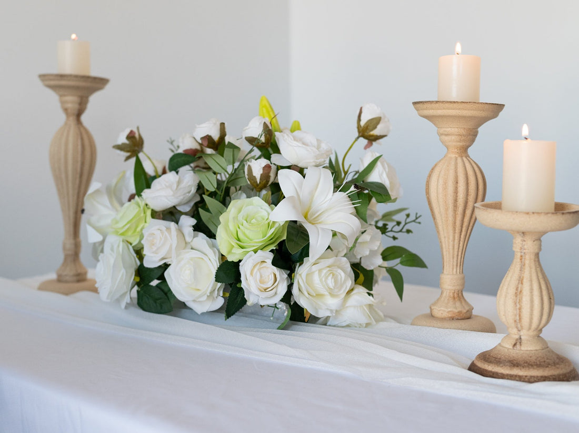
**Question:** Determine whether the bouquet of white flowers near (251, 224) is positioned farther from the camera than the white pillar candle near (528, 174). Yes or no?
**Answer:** Yes

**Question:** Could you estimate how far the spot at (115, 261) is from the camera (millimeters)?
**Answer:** Roughly 1326mm from the viewpoint.

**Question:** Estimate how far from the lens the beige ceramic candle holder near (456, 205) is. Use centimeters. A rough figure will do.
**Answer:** 125cm, roughly.

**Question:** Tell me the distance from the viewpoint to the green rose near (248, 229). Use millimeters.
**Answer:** It's roughly 1223mm from the lens.

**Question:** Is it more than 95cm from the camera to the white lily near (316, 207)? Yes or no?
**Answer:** Yes

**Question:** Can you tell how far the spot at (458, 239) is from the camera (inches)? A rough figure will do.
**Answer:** 50in.

